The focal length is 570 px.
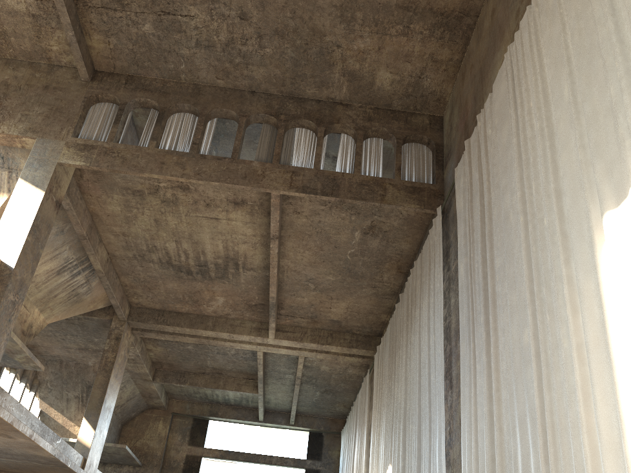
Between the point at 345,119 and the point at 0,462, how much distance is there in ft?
39.8

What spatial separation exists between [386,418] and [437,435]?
5.05 metres

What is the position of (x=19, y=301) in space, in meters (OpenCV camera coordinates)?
(-5.57, 1.22, 10.59)

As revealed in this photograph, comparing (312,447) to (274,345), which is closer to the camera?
(274,345)

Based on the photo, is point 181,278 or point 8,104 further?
point 181,278

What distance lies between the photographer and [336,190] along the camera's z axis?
12018 millimetres

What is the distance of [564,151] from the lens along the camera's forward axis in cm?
608

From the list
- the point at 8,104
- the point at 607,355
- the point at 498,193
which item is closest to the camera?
the point at 607,355

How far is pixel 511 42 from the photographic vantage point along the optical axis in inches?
360

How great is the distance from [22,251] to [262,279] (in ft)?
22.0

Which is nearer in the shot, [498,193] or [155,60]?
[498,193]

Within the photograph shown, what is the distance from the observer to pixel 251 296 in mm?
16829

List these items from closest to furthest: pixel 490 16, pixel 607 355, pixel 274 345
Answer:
pixel 607 355 < pixel 490 16 < pixel 274 345

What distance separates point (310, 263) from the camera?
1506 cm

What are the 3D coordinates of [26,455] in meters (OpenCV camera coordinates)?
(-6.86, 5.17, 12.87)

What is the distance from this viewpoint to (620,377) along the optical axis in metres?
4.29

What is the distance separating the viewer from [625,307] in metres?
4.38

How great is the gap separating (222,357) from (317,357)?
419 centimetres

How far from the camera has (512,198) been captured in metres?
7.43

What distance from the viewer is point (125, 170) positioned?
11868 millimetres

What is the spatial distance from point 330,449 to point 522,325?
20.7m

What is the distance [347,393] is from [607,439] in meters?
19.1

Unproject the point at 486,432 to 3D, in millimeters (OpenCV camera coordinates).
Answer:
(2129, 2435, 6823)
